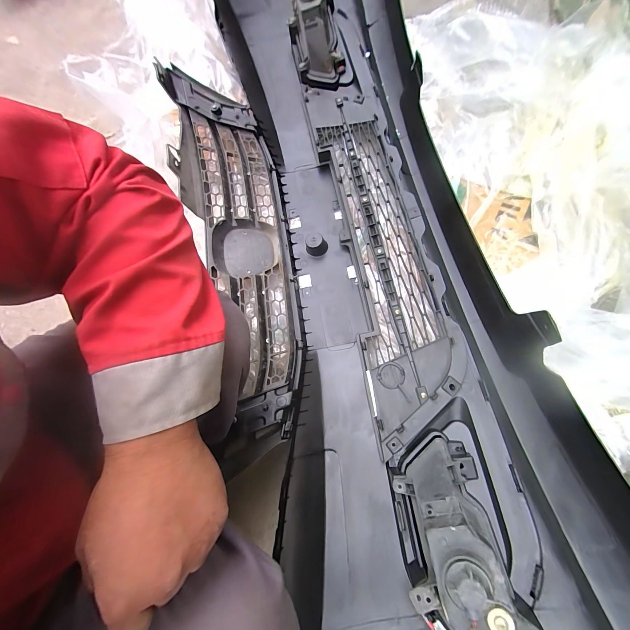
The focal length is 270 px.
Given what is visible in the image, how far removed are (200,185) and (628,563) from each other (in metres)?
0.930

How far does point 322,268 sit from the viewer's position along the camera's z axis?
637 mm

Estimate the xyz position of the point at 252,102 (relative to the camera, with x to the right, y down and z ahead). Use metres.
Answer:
(-0.168, -0.571, 0.725)

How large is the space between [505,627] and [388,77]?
1.053 m

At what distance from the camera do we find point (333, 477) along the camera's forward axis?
1.500 feet

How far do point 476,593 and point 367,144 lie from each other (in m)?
0.821

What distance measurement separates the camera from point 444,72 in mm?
717

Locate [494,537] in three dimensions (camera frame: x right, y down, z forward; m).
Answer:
(0.227, 0.282, 0.342)

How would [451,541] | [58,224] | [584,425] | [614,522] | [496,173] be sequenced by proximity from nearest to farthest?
[58,224], [451,541], [614,522], [584,425], [496,173]

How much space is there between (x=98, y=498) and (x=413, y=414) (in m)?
0.419

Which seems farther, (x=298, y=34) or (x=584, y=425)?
(x=298, y=34)

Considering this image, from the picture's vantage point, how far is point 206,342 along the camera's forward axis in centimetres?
22.5

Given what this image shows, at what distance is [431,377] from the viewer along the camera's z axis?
1.564ft

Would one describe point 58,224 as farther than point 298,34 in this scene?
No

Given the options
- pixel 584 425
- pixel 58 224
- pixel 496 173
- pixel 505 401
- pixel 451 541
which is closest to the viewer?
pixel 58 224

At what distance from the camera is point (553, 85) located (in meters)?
0.638

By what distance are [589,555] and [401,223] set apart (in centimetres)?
60.5

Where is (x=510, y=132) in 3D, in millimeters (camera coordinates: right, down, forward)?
(448, -419, 620)

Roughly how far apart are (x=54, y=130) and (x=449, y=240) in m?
0.641

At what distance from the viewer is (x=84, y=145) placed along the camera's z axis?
0.202 meters

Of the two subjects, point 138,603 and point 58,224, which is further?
point 58,224

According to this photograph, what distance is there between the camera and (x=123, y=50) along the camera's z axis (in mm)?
671

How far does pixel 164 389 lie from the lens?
19.7cm
